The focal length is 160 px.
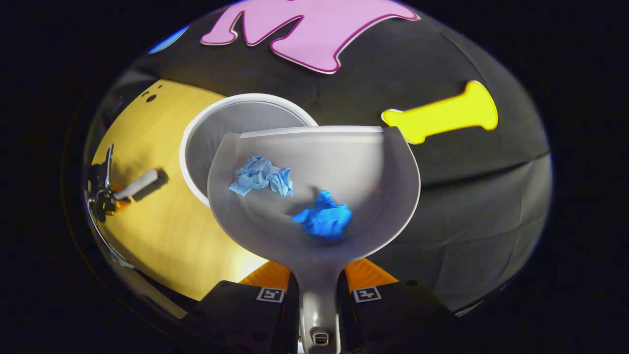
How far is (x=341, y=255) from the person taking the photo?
0.114 metres

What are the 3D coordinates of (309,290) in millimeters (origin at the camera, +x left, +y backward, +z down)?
(4, -78, 80)

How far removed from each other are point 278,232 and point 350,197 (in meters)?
0.086

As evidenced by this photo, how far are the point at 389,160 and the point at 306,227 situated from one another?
126 millimetres

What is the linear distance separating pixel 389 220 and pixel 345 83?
0.314 metres

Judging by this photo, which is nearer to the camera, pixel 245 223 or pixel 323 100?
pixel 245 223

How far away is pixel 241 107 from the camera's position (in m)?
0.233

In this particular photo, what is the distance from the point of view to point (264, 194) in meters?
0.168

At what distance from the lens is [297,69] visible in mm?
269

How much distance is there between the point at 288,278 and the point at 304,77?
40.1cm

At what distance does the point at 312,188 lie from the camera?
16.8 cm

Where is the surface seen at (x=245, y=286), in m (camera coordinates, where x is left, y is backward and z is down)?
(0.040, -0.064, 0.069)

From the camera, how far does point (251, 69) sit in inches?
11.21

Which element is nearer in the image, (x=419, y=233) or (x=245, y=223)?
(x=245, y=223)

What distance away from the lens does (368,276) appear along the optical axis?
0.275 feet

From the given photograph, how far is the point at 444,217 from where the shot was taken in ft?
1.397

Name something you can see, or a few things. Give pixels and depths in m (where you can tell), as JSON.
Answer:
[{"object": "dark blue wad", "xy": [323, 220], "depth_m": 0.150}, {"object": "desktop", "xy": [162, 231]}, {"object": "bin", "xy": [231, 122]}, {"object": "grey dustpan", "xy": [393, 162], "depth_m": 0.164}, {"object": "pale blue wad", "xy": [261, 176], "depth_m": 0.160}]

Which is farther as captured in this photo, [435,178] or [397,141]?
[435,178]
